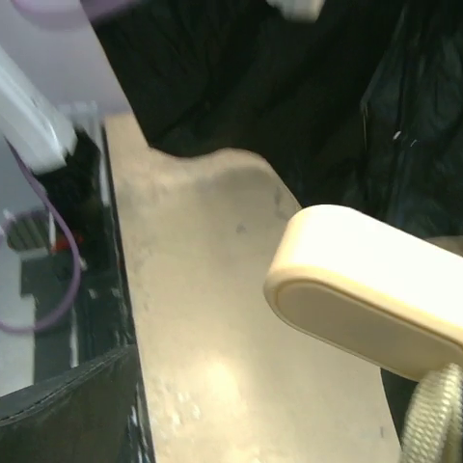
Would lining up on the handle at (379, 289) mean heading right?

yes

